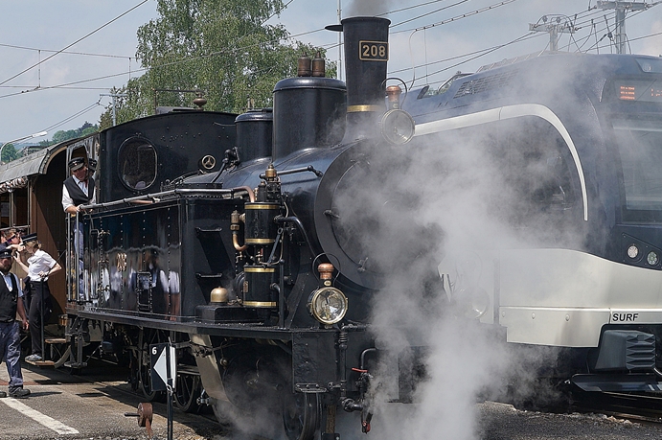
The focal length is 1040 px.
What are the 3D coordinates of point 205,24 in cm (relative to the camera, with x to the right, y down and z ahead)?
(-436, -683, 3668)

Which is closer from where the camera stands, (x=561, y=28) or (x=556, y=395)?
(x=556, y=395)

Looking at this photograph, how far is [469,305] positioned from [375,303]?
43.3 inches

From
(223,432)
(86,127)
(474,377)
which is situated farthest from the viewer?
(86,127)

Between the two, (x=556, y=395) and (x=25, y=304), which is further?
(x=25, y=304)

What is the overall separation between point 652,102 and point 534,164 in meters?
1.15

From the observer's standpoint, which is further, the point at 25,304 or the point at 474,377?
the point at 25,304

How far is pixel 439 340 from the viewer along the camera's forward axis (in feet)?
24.3

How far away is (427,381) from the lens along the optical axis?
24.1ft

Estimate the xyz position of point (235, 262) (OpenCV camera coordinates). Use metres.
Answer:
(-0.75, 0.33, 8.25)

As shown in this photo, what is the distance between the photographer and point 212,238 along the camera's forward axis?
835cm

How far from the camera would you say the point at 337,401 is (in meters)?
7.06

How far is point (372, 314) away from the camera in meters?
7.69

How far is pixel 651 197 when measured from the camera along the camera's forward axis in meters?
8.46

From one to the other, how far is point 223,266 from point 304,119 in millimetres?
1349

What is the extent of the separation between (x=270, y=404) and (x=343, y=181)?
2.01 m

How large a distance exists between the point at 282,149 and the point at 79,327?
13.5 feet

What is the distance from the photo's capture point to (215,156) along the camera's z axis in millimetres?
10517

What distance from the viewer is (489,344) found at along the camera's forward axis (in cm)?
769

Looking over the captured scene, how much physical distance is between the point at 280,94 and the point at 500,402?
3.66m

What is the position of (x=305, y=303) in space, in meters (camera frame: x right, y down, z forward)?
(-0.18, 0.60, 7.49)

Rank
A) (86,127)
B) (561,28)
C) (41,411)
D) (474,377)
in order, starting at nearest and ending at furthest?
(474,377), (41,411), (561,28), (86,127)

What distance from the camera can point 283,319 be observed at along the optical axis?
7.32 metres
